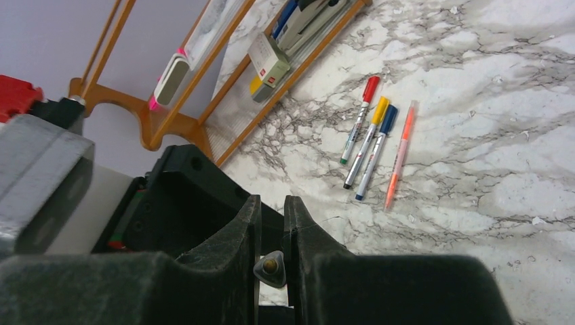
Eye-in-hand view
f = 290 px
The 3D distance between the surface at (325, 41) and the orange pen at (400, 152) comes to 9.7 in.
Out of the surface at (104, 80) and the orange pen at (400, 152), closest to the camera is the orange pen at (400, 152).
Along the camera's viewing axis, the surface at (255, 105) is 25.5 in out.
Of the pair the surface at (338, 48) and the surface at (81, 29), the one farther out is the surface at (81, 29).
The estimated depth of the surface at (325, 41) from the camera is 20.1 in.
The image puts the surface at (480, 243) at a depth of 12.3 in.
